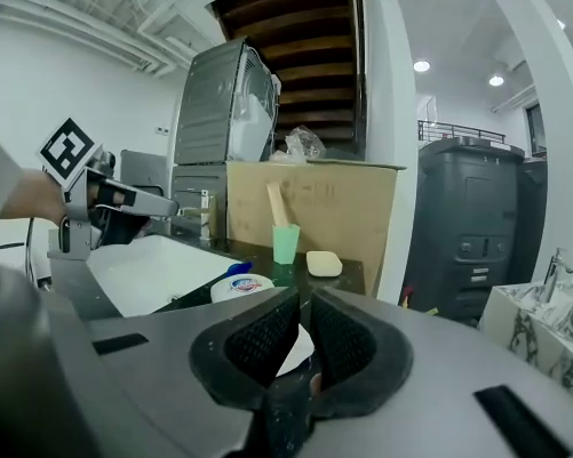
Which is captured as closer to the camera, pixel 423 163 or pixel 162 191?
pixel 423 163

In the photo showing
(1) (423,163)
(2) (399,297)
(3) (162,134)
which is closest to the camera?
(1) (423,163)

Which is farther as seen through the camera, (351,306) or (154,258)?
(154,258)

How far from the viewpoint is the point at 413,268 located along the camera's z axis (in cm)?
74.1

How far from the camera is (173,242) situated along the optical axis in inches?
22.41

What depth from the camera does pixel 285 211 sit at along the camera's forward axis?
0.455 m

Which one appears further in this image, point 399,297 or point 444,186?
point 399,297

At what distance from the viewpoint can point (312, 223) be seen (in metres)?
0.473

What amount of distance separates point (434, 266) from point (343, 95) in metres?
1.818

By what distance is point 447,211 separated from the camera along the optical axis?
572 mm

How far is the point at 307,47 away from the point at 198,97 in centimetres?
115.7

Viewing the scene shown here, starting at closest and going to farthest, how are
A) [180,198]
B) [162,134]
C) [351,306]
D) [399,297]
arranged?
[351,306] → [399,297] → [180,198] → [162,134]

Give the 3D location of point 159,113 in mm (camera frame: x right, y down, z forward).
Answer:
(-1935, -1612, 1944)

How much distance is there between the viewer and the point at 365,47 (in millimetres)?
1142

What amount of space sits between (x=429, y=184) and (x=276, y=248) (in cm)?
76.5

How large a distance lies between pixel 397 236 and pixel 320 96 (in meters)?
1.786

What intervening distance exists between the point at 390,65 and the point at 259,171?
70.8 centimetres

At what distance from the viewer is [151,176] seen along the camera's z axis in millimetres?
2033

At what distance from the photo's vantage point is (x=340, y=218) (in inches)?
17.43

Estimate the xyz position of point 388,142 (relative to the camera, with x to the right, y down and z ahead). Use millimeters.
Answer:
(426, -359, 595)

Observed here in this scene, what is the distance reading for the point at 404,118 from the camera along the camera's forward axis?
479mm

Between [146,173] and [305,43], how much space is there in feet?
8.055

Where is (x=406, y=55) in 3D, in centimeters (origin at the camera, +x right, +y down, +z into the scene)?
(48.6, -70.9, 39.7)
